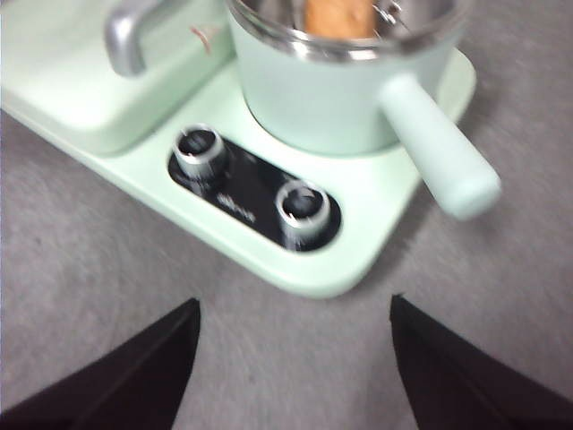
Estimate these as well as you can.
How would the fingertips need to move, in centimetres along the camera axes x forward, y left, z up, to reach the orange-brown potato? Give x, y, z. (13.5, -2.2, 15.4)
